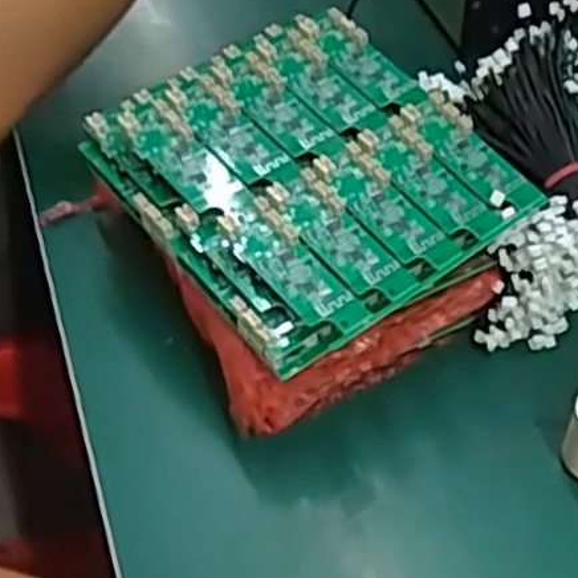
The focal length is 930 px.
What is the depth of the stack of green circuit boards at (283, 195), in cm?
39.6
